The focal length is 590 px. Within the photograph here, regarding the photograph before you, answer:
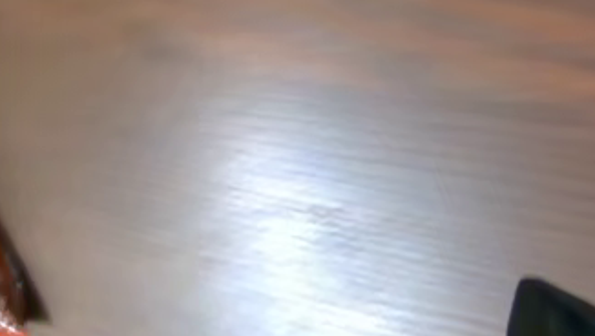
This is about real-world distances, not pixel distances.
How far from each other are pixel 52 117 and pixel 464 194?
0.165 meters

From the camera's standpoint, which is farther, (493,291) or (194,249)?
(194,249)

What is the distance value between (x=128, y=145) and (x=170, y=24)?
55mm

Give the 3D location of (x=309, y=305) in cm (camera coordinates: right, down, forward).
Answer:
(0.4, 5.5, 24.7)

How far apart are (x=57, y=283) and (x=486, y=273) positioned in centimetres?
18.7

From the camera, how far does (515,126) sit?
0.204 m

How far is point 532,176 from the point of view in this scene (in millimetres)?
210

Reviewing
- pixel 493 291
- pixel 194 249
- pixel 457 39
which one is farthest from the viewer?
pixel 194 249

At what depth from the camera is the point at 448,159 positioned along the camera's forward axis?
213mm

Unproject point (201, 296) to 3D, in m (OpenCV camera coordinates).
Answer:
(-0.042, 0.055, 0.257)

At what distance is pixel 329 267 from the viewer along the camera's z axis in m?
0.238

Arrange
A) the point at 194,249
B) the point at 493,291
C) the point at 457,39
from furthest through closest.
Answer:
the point at 194,249
the point at 493,291
the point at 457,39

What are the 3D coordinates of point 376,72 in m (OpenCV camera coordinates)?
(0.026, -0.033, 0.206)

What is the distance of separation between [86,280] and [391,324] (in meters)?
0.136

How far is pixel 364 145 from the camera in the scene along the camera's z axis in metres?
0.217

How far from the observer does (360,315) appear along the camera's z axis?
24.3 cm

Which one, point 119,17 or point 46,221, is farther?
point 46,221

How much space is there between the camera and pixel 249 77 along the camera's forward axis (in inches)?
8.49

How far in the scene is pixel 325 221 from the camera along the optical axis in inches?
9.10

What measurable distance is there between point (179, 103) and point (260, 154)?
3.7 cm

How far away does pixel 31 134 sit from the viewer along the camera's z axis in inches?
9.66

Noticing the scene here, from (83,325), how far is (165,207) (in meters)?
0.085

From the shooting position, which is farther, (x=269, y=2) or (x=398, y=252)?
(x=398, y=252)
